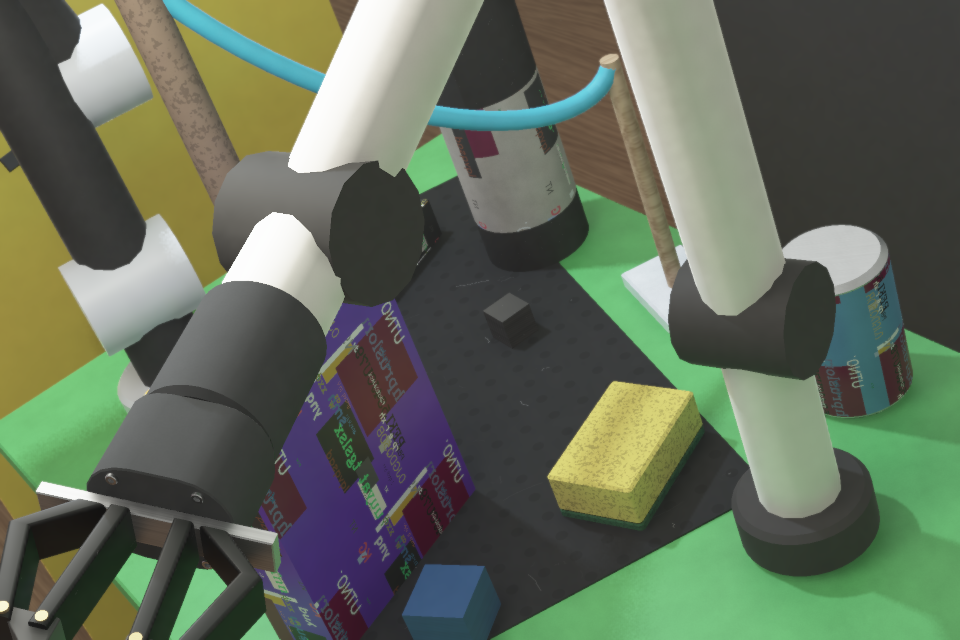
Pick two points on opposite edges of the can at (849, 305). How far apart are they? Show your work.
Physical size ≈ 12.5 cm
Edges: (829, 226), (876, 412)
Apparent size = √((876 − 829)² + (412 − 226)²) = 192 px
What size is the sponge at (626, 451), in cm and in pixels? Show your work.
Physical size ≈ 10.5 cm
Edges: (585, 519), (666, 388)
Apparent size = √((666 − 585)² + (519 − 388)²) = 154 px
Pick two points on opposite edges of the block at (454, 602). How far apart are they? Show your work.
Physical size ≈ 6.0 cm
Edges: (408, 602), (500, 602)
Apparent size = 500 − 408 = 92 px
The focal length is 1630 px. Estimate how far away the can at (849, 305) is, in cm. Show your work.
Distance = focal length × physical size ÷ apparent size = 1630 × 12.5 ÷ 192 = 106.1 cm
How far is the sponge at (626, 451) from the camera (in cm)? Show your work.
Distance = focal length × physical size ÷ apparent size = 1630 × 10.5 ÷ 154 = 111.1 cm
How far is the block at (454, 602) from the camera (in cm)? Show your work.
Distance = focal length × physical size ÷ apparent size = 1630 × 6.0 ÷ 92 = 106.3 cm
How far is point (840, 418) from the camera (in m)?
1.082
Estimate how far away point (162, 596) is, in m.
0.575
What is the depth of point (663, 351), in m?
1.197
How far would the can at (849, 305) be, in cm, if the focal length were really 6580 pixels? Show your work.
Distance = focal length × physical size ÷ apparent size = 6580 × 12.5 ÷ 192 = 428.4 cm
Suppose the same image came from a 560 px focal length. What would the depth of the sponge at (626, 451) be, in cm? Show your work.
Distance = focal length × physical size ÷ apparent size = 560 × 10.5 ÷ 154 = 38.2 cm
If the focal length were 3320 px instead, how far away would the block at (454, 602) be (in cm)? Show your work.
Distance = focal length × physical size ÷ apparent size = 3320 × 6.0 ÷ 92 = 216.5 cm
